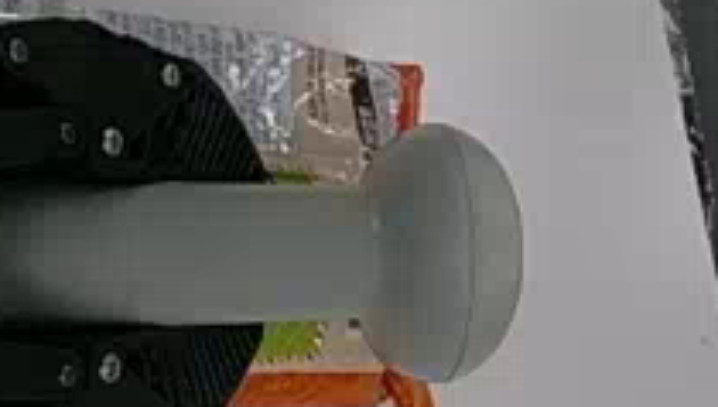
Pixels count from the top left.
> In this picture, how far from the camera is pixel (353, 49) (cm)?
38.8
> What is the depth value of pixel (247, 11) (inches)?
14.1
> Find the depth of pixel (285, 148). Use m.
0.279
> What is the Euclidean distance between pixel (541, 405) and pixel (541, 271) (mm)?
76
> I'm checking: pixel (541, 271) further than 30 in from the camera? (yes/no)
no
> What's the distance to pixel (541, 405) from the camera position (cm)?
38.2
